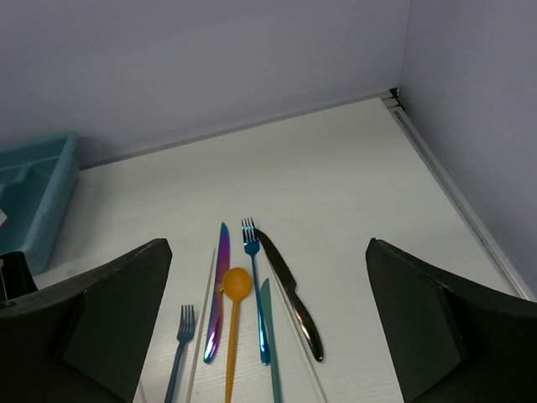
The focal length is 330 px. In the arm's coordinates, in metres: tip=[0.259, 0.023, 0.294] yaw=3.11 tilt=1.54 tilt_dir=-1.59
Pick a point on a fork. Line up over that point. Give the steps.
Fork: at (250, 238)
Going straight down, the gripper lands at: (314, 380)
Offset right in the image ≈ -0.082 m
Offset up in the image ≈ 0.197 m
Image right, in the arm's axes = (cos(yaw), sin(yaw)) = (cos(3.11), sin(3.11)) = (-1.000, 0.032)
Image up, in the arm's axes = (-sin(yaw), cos(yaw)) = (-0.032, -1.000)
Move = offset right * image right + offset up * image up = -0.082 * (-1.000, 0.032) + 0.197 * (-0.032, -1.000) = (0.076, -0.200) m
Goal = tip + move = (0.259, 0.023) + (0.076, -0.200) = (0.335, -0.177) m
Distance to move = sqrt(0.076^2 + (-0.200)^2) = 0.214 m
Lined up before the move (within 0.02 m)? 0.214 >= 0.02, so no
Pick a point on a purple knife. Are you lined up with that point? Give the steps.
Purple knife: at (222, 260)
Going straight down, the gripper lands at: (314, 380)
Offset right in the image ≈ -0.124 m
Offset up in the image ≈ 0.165 m
Image right, in the arm's axes = (cos(yaw), sin(yaw)) = (cos(3.11), sin(3.11)) = (-1.000, 0.032)
Image up, in the arm's axes = (-sin(yaw), cos(yaw)) = (-0.032, -1.000)
Move = offset right * image right + offset up * image up = -0.124 * (-1.000, 0.032) + 0.165 * (-0.032, -1.000) = (0.119, -0.169) m
Goal = tip + move = (0.259, 0.023) + (0.119, -0.169) = (0.378, -0.146) m
Distance to move = sqrt(0.119^2 + (-0.169)^2) = 0.207 m
Lined up (within 0.02 m)? 0.207 >= 0.02, so no
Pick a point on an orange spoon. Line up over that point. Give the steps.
Orange spoon: at (237, 280)
Going straight down, the gripper lands at: (314, 380)
Offset right in the image ≈ -0.096 m
Offset up in the image ≈ 0.126 m
Image right, in the arm's axes = (cos(yaw), sin(yaw)) = (cos(3.11), sin(3.11)) = (-1.000, 0.032)
Image up, in the arm's axes = (-sin(yaw), cos(yaw)) = (-0.032, -1.000)
Move = offset right * image right + offset up * image up = -0.096 * (-1.000, 0.032) + 0.126 * (-0.032, -1.000) = (0.092, -0.129) m
Goal = tip + move = (0.259, 0.023) + (0.092, -0.129) = (0.351, -0.106) m
Distance to move = sqrt(0.092^2 + (-0.129)^2) = 0.158 m
Lined up before the move (within 0.02 m)? 0.158 >= 0.02, so no
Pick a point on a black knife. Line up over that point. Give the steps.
Black knife: at (278, 264)
Going straight down, the gripper lands at: (314, 380)
Offset right in the image ≈ -0.039 m
Offset up in the image ≈ 0.150 m
Image right, in the arm's axes = (cos(yaw), sin(yaw)) = (cos(3.11), sin(3.11)) = (-1.000, 0.032)
Image up, in the arm's axes = (-sin(yaw), cos(yaw)) = (-0.032, -1.000)
Move = offset right * image right + offset up * image up = -0.039 * (-1.000, 0.032) + 0.150 * (-0.032, -1.000) = (0.034, -0.151) m
Goal = tip + move = (0.259, 0.023) + (0.034, -0.151) = (0.293, -0.128) m
Distance to move = sqrt(0.034^2 + (-0.151)^2) = 0.155 m
Lined up before the move (within 0.02 m)? 0.155 >= 0.02, so no
